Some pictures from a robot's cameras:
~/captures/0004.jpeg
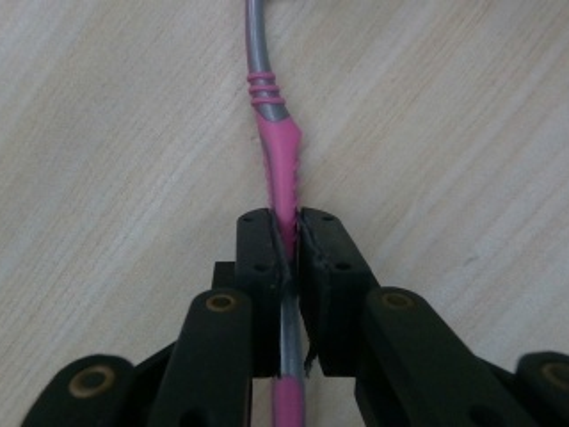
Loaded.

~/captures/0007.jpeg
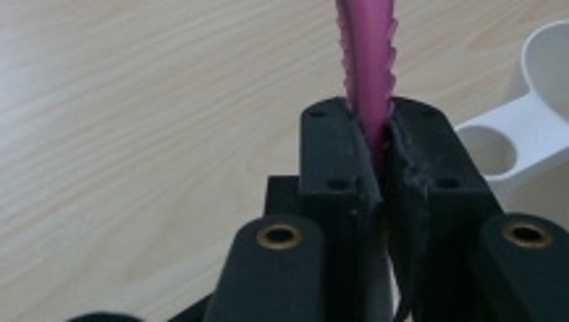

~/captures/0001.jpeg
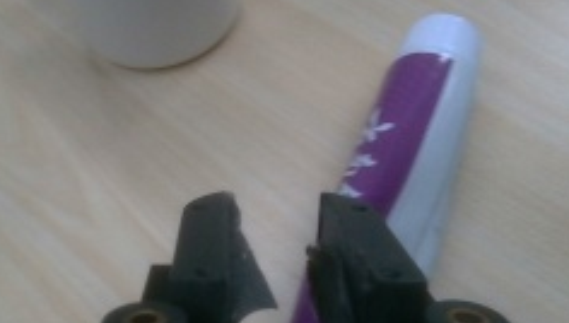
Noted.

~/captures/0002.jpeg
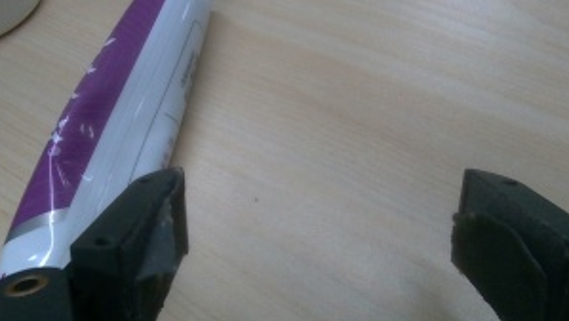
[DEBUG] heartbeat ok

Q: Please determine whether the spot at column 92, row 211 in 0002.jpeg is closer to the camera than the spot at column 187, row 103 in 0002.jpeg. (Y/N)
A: Y
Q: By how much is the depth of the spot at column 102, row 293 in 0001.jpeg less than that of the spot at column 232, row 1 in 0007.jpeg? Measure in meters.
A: 0.209 m
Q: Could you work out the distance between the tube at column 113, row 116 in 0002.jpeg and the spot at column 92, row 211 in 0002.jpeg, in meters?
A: 0.033 m
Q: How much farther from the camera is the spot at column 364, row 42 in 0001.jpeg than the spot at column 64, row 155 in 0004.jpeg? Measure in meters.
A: 0.112 m
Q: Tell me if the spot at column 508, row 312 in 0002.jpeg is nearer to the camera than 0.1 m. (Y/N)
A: Y
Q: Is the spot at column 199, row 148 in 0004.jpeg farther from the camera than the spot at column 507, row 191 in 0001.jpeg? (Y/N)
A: N
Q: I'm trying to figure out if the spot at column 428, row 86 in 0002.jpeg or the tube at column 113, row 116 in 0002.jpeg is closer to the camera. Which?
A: the tube at column 113, row 116 in 0002.jpeg
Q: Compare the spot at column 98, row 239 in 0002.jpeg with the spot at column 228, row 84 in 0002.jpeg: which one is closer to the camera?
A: the spot at column 98, row 239 in 0002.jpeg
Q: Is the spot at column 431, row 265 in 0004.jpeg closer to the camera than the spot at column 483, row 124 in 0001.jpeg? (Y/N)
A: Y
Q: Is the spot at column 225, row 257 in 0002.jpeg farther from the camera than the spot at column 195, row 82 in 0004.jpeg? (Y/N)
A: Y
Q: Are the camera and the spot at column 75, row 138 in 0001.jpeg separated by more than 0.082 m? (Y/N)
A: Y
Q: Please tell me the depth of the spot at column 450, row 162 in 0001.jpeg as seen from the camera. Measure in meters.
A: 0.162 m
